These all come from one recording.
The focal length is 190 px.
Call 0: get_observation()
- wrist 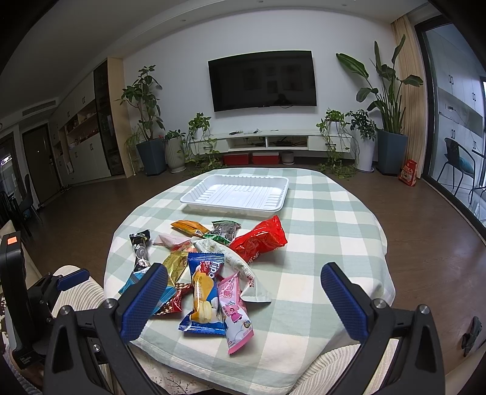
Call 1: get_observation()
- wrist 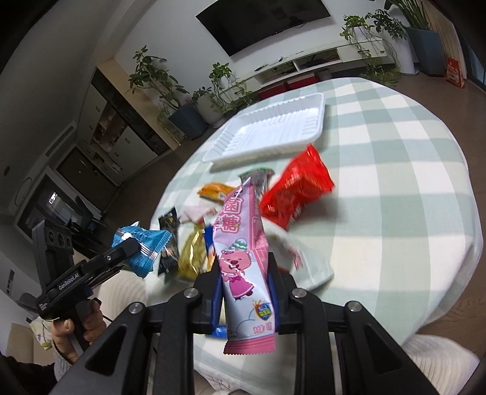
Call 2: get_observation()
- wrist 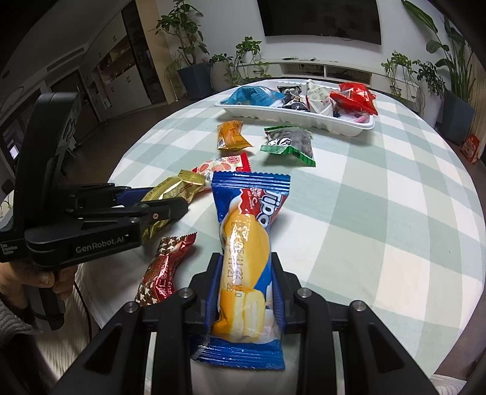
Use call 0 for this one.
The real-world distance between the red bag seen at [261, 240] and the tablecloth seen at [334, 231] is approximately 0.17 m.
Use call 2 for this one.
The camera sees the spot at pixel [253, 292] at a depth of 0.08 m.
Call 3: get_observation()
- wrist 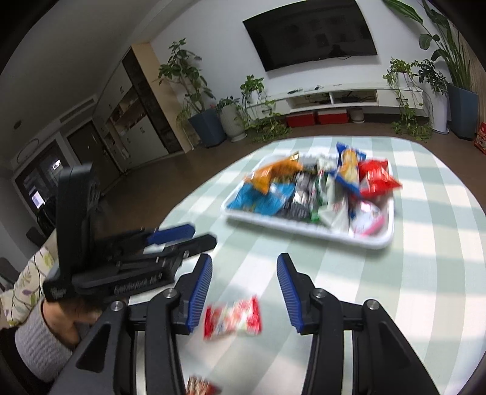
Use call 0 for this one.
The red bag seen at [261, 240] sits 0.29 m from the camera.
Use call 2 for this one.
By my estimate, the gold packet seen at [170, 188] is 0.17 m from the camera.
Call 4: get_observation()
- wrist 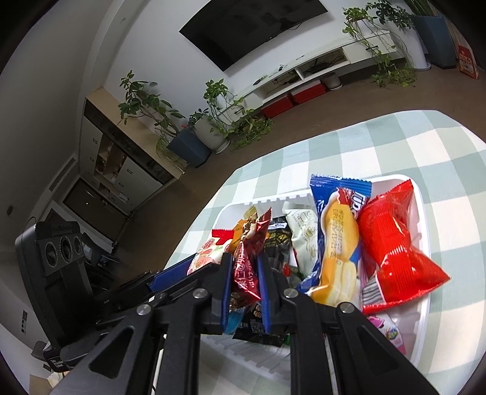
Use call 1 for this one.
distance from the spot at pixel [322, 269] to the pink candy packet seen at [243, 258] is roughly 0.10 m
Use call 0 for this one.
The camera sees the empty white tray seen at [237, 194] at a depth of 0.55 m.
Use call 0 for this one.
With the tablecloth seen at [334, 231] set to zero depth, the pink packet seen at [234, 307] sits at -0.15 m.
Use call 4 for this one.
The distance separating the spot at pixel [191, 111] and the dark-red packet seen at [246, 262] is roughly 2.51 m.
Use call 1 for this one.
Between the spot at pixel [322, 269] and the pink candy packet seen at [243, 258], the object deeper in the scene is the spot at pixel [322, 269].
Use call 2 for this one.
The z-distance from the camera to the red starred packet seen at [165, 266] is 0.11 m.
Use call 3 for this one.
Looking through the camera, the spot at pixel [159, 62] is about 2.12 m away.
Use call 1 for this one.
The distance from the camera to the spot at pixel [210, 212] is 0.29 m.
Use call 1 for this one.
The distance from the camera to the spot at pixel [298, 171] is 0.18 m.
